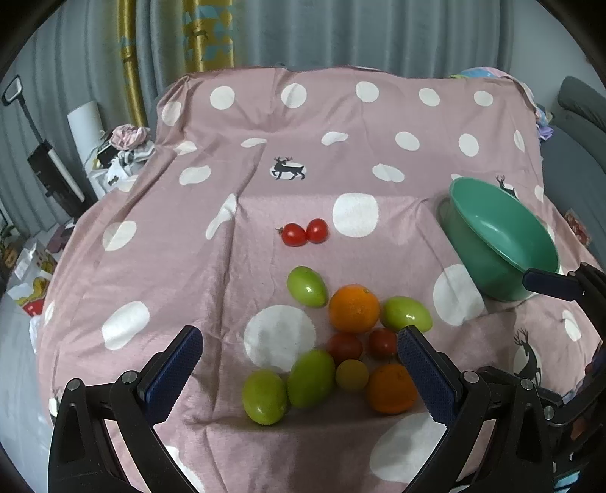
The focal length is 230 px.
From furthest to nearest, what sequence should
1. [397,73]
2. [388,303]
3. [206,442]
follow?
[397,73] > [388,303] > [206,442]

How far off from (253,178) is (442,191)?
1.081 ft

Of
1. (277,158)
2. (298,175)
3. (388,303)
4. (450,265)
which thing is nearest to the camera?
(388,303)

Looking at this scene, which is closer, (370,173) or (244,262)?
(244,262)

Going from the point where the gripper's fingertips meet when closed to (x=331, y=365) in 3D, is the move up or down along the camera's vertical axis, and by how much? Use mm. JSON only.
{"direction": "down", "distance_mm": 47}

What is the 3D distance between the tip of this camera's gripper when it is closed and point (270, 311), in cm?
10.4

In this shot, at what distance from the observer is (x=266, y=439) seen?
0.124m

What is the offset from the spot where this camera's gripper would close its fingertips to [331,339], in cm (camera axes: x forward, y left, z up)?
(6.0, -2.6, -3.4)

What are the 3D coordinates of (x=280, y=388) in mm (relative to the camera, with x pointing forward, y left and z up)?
(152, 15, -94)

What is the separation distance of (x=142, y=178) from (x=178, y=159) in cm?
11.0

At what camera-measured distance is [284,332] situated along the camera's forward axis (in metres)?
0.214

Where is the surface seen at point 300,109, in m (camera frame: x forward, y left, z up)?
(0.513, 0.001, 0.387)

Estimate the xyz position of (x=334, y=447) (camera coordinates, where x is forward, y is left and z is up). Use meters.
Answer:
(0.122, -0.023, -0.131)

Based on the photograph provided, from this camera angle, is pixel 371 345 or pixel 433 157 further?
pixel 433 157

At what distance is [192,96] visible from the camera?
46.5cm

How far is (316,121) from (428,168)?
0.304 meters

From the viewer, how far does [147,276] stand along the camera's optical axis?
0.822ft

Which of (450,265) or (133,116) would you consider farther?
(133,116)

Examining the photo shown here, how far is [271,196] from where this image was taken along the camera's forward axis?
0.312 metres

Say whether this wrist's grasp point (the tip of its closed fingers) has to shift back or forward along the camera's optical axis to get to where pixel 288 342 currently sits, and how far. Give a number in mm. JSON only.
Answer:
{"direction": "forward", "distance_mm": 76}

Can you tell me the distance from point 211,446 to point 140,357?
0.113 m

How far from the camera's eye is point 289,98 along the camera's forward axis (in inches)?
19.58

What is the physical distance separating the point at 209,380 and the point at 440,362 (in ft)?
0.537

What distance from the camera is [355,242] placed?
0.297 meters

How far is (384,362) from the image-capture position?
186 millimetres

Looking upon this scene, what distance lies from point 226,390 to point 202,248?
0.599ft

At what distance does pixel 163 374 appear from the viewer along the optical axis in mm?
67
